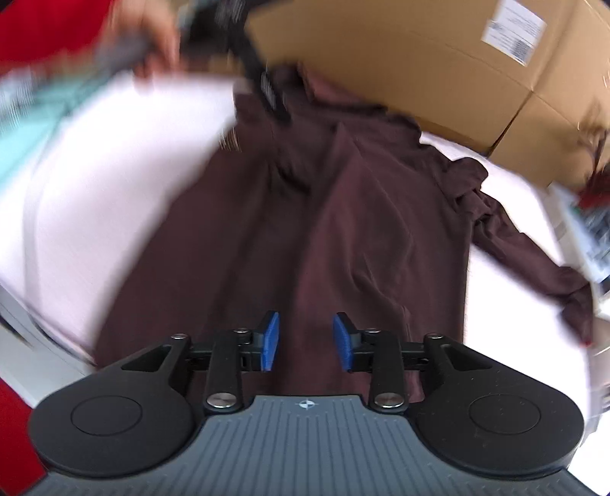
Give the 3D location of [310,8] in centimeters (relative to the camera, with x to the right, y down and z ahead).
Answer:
(0.1, -32.7, 28.0)

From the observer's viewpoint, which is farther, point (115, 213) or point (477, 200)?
point (477, 200)

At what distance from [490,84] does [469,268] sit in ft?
0.947

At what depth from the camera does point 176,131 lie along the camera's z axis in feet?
1.001

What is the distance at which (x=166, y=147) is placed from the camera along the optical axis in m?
0.285

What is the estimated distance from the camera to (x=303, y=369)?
15.2 cm

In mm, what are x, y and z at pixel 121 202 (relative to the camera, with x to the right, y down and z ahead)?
(-183, -47, 230)

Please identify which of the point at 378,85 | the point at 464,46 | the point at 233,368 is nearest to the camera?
the point at 233,368

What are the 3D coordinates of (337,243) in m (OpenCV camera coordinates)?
(0.021, -0.007, 0.221)

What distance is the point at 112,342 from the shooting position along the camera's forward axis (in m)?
0.158

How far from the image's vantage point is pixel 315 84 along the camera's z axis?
336 millimetres

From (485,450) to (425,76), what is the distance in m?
0.433

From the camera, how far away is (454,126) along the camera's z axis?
0.387 meters

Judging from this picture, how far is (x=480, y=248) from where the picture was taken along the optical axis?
10.27 inches

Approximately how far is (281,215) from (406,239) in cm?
10.8

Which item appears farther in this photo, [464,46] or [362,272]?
[464,46]

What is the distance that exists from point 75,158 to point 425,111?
20.01 inches

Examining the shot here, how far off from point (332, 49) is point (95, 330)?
429 mm

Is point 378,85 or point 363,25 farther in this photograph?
point 378,85

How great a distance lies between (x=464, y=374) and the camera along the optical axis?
0.199 ft

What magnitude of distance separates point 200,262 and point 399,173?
0.749 ft

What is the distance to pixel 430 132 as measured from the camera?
40.7 cm

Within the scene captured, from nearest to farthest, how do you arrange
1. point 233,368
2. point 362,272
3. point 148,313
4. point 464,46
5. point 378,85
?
point 233,368 → point 148,313 → point 362,272 → point 464,46 → point 378,85
